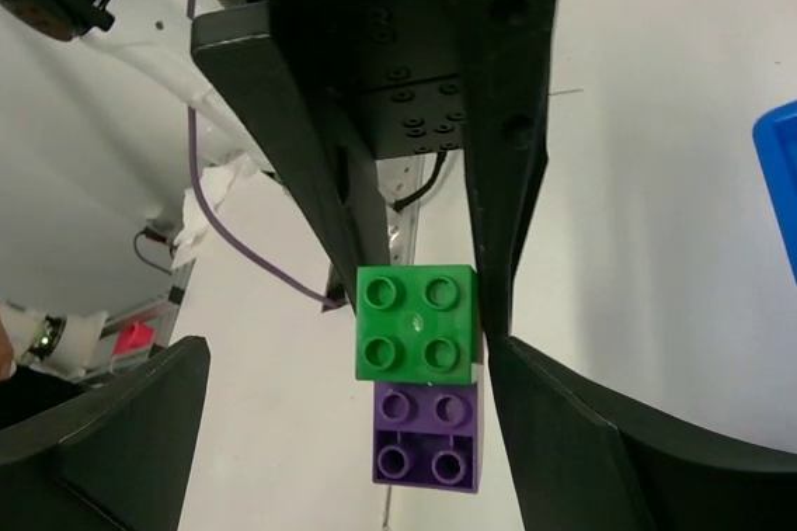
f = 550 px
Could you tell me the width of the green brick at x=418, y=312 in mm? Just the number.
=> 33
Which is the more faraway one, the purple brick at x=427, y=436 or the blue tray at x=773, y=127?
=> blue tray
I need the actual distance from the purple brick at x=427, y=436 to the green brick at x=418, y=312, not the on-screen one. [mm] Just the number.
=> 41
